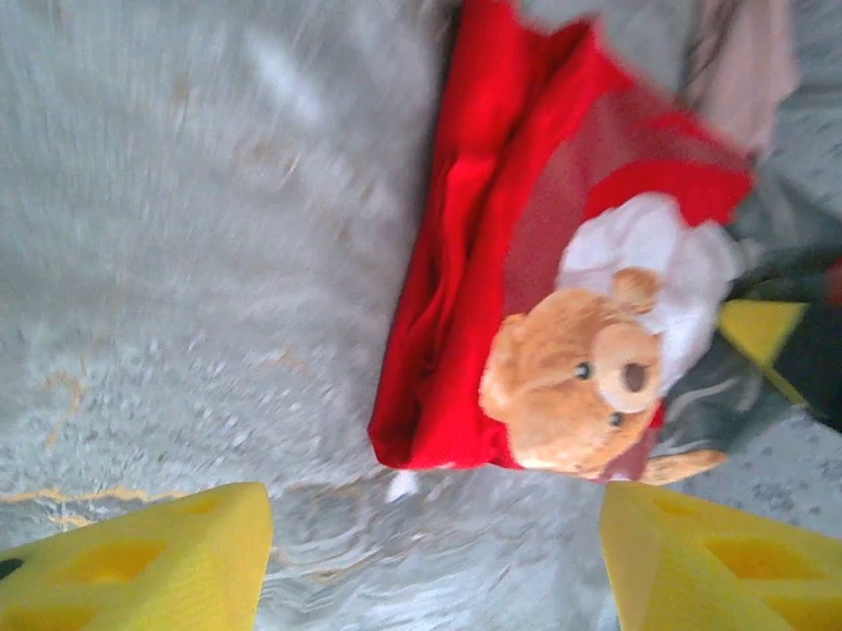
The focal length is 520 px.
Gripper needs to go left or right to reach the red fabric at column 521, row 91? Right
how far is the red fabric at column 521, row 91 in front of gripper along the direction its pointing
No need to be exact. 17 centimeters
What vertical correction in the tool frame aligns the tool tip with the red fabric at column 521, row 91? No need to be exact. 6 centimeters up
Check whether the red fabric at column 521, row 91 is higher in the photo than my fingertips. Yes
